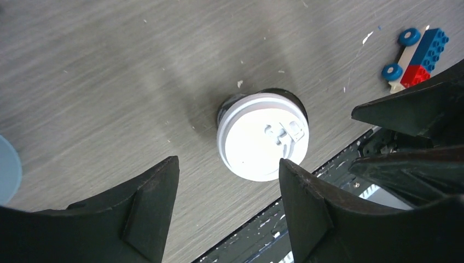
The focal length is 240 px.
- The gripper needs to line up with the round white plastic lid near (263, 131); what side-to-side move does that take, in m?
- Right by 0.03 m.
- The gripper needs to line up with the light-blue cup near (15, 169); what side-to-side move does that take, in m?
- Left by 0.22 m.
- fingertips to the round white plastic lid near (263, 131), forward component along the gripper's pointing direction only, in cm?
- 6 cm.
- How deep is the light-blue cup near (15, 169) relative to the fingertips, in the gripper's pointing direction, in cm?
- 4 cm.
